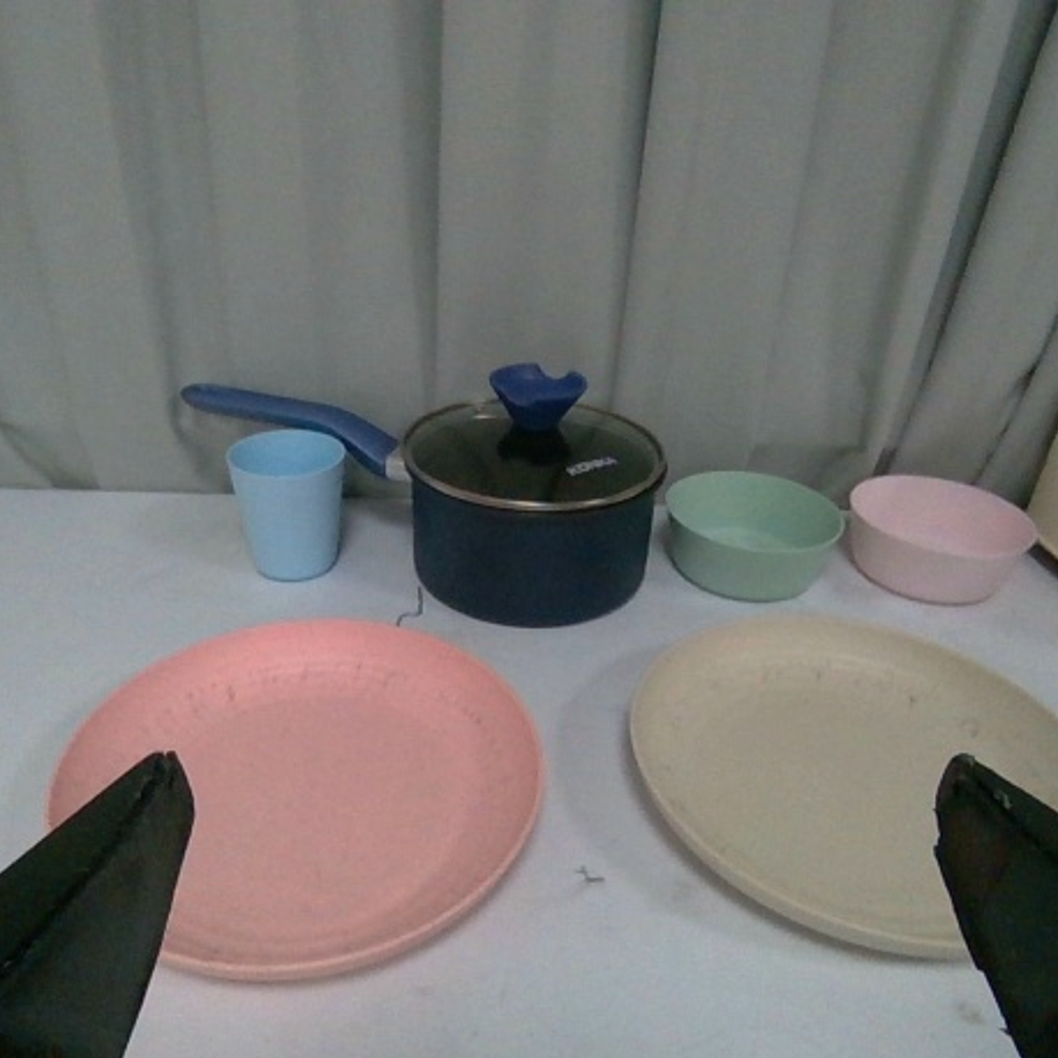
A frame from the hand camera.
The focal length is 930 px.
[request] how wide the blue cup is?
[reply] About 6.5 cm across.
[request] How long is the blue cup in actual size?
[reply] My estimate is 10.3 cm.
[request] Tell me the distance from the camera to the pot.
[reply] It's roughly 56.3 cm from the lens.
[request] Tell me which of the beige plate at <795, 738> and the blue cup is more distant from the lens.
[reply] the blue cup
